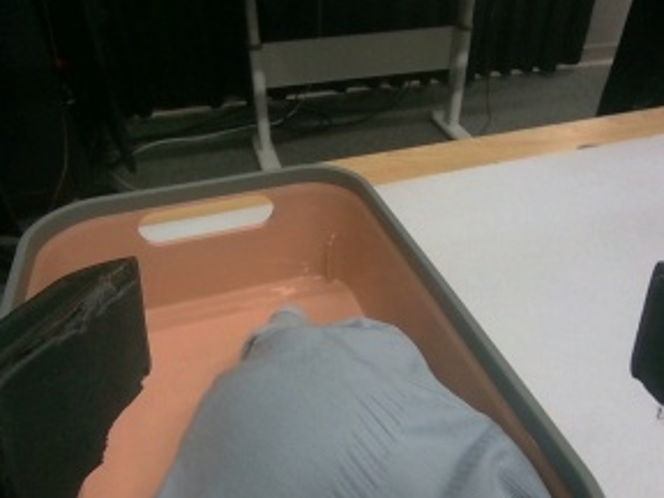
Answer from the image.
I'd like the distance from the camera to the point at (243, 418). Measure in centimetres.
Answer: ~19 cm.
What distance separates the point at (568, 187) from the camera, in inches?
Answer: ~19 in.
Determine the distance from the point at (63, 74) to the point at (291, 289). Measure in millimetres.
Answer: ~1376 mm.
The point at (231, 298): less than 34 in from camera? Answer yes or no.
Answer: Yes.
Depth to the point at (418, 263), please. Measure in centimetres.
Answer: ~25 cm.
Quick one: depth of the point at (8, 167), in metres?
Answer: ~1.36 m.
